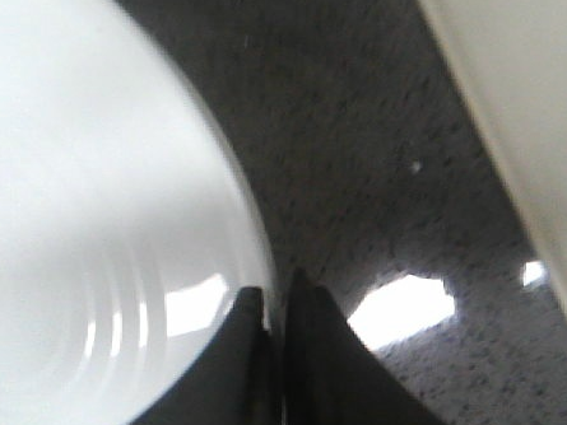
[request] In the actual world, the surface at (418, 188) is how far from the surface at (450, 186)?
[reply] 10 mm
[request] How far is the surface at (208, 135) located from the surface at (446, 57)?
a. 136 mm
b. 198 mm
c. 94 mm
[reply] c
[request] Okay, the surface at (335, 275) versus the surface at (208, 135): which one's closer to the camera?
a. the surface at (208, 135)
b. the surface at (335, 275)
[reply] a
[request] Please determine how far apart the surface at (385, 138) and the surface at (344, 251) are.
a. 23 mm
b. 12 mm
c. 42 mm
[reply] c
